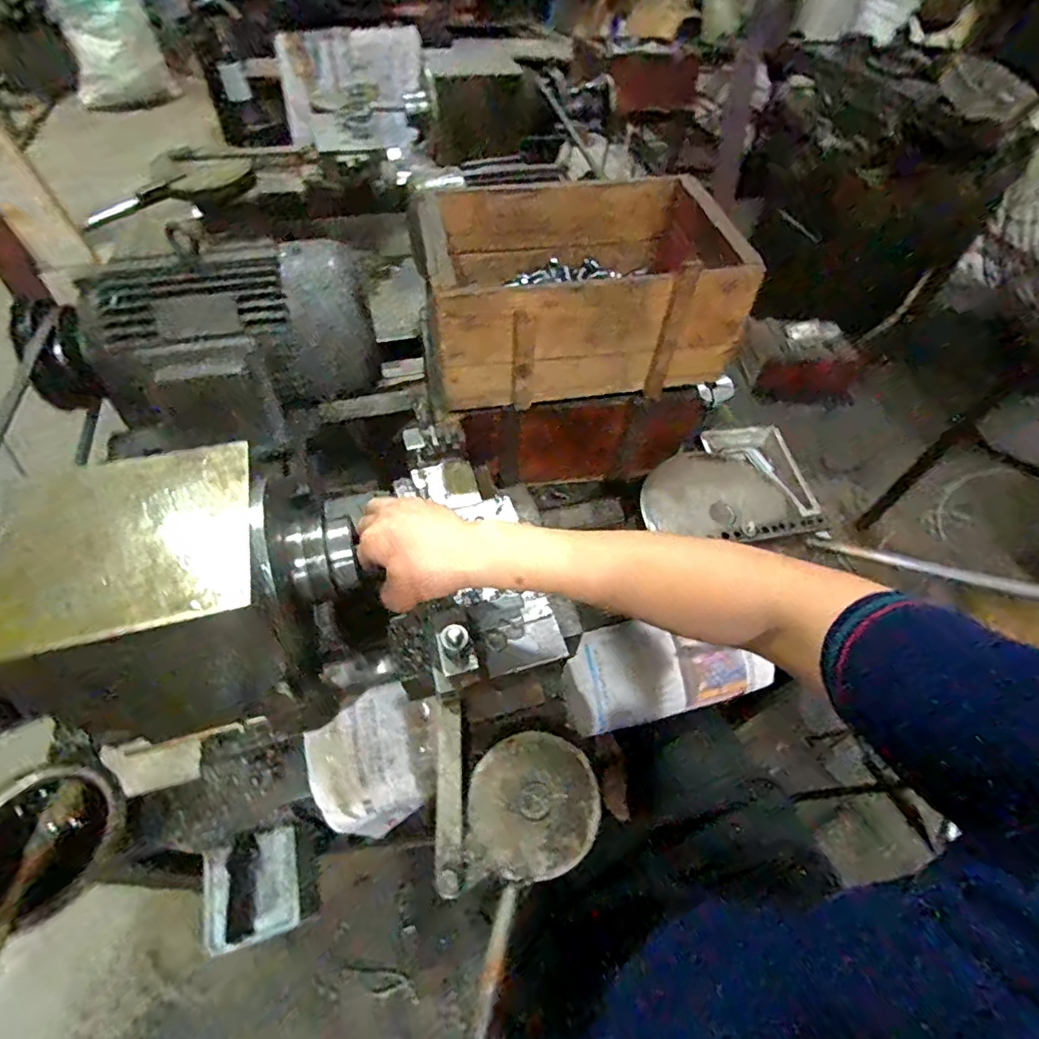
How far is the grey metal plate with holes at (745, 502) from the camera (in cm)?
64.0
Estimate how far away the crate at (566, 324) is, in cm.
68.0
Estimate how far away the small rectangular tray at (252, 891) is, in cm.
55.0
